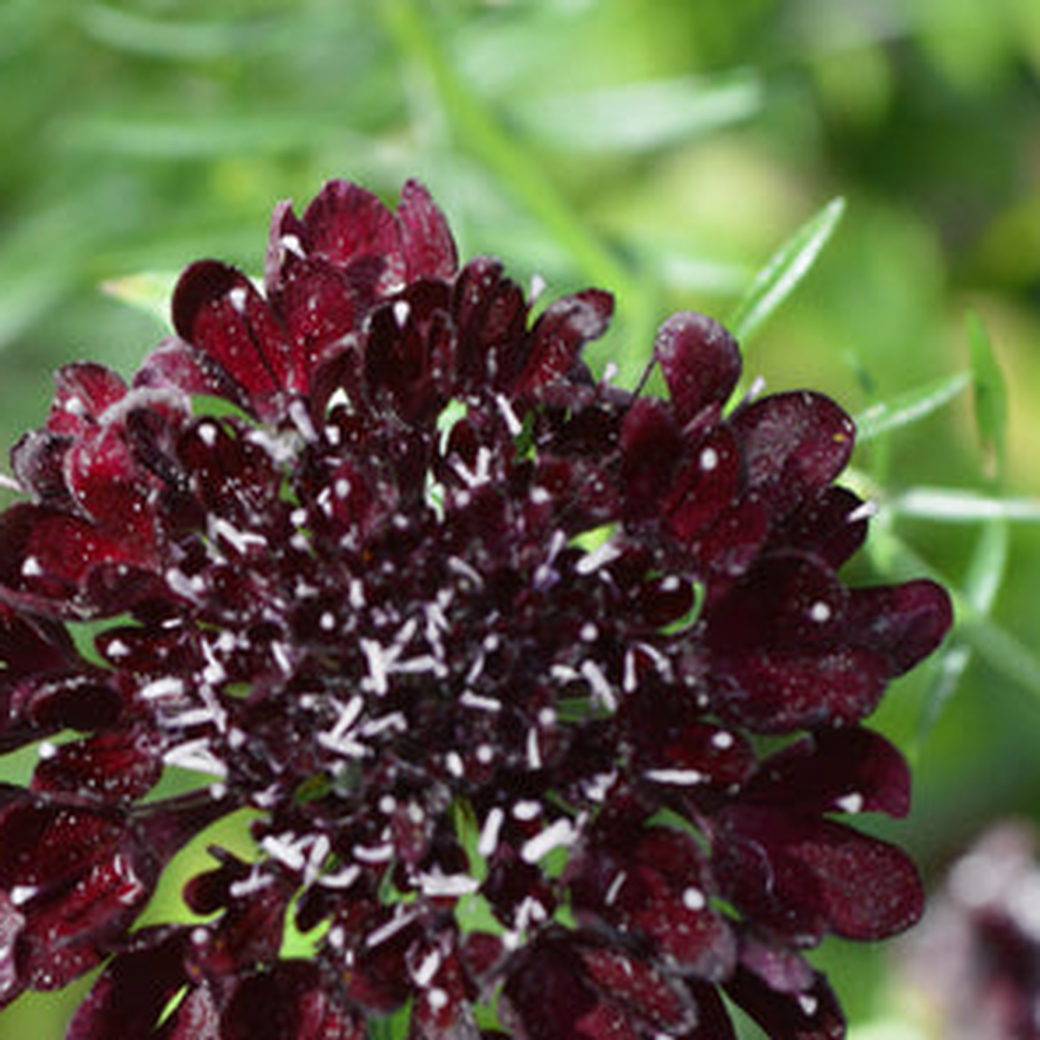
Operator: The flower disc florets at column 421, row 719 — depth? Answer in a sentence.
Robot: Measured from the camera, the flower disc florets at column 421, row 719 is 14.7 cm away.
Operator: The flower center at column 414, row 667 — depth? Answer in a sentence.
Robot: Measured from the camera, the flower center at column 414, row 667 is 14.5 cm away.
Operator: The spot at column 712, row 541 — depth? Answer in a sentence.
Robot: Measured from the camera, the spot at column 712, row 541 is 14.2 cm away.
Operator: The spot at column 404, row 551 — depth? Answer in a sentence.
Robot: Measured from the camera, the spot at column 404, row 551 is 14.7 cm away.
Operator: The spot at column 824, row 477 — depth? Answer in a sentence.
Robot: Measured from the camera, the spot at column 824, row 477 is 14.4 cm away.
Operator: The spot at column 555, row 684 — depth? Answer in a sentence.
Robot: Measured from the camera, the spot at column 555, row 684 is 14.6 cm away.
